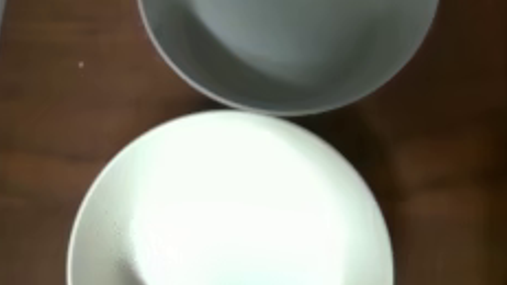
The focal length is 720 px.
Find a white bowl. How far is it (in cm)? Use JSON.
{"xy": [231, 253], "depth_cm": 30.4}
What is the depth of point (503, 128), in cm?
30.4
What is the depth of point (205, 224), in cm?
30.7
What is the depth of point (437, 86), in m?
0.31
